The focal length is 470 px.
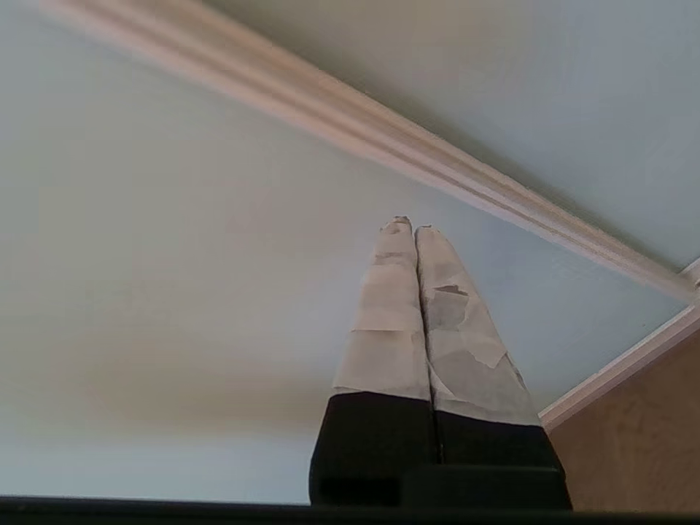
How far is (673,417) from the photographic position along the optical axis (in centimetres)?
67.9

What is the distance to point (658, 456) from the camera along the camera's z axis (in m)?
0.681

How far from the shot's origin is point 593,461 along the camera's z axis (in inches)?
29.22

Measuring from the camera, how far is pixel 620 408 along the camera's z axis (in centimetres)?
72.9

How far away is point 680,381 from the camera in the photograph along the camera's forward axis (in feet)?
2.228

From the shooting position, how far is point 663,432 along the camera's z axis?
2.243 ft

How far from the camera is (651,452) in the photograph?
0.690 metres
